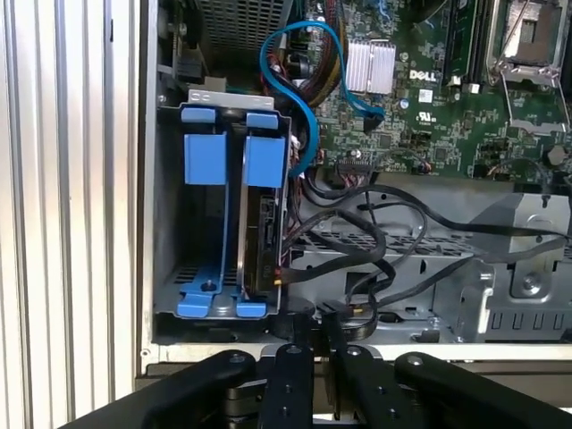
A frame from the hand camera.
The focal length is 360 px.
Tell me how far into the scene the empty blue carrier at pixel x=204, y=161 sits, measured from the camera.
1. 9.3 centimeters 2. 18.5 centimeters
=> 2
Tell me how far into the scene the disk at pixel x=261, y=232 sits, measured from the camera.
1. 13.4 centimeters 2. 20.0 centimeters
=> 2
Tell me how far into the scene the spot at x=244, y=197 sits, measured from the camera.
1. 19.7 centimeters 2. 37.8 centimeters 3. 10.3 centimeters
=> 1
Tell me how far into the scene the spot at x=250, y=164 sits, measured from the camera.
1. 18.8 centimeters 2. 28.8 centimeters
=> 1
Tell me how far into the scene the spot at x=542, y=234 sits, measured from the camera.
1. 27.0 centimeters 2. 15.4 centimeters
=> 1
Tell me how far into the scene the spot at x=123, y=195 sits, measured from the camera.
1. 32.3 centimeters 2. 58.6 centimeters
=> 1
